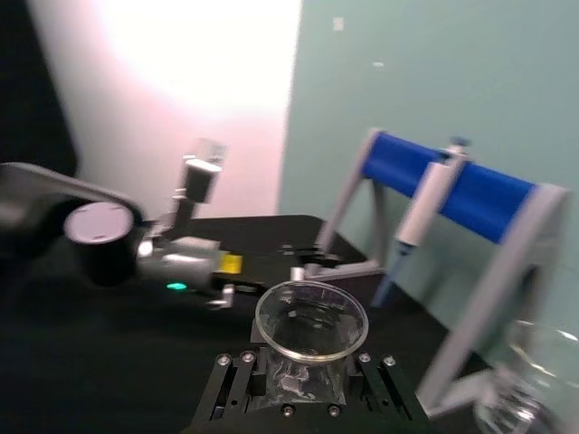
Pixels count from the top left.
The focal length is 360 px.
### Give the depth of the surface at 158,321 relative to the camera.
0.482m

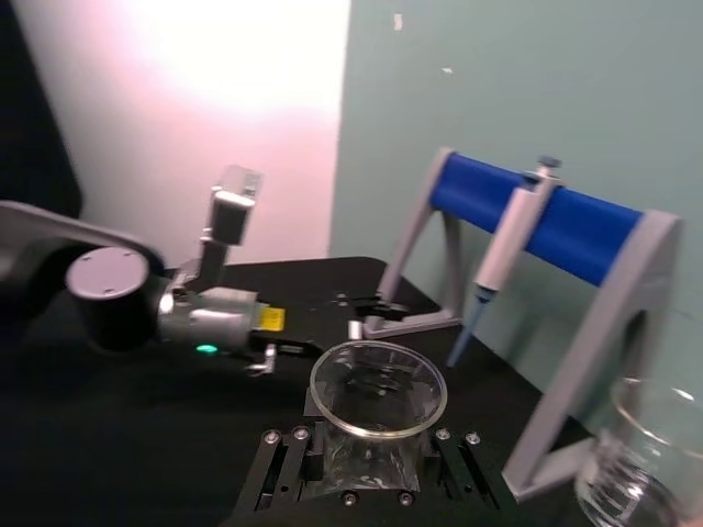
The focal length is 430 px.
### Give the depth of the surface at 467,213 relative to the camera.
0.502m

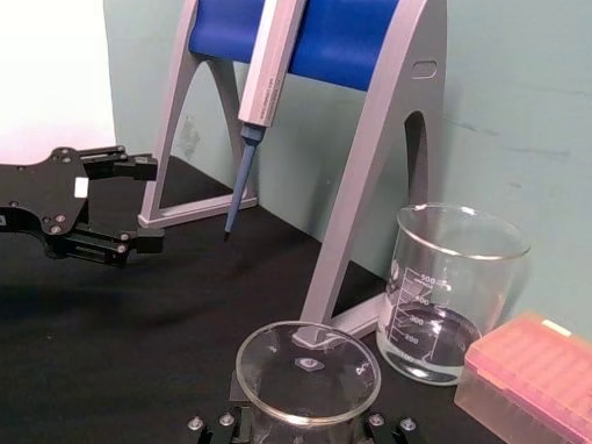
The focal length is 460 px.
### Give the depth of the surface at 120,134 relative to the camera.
1.004m

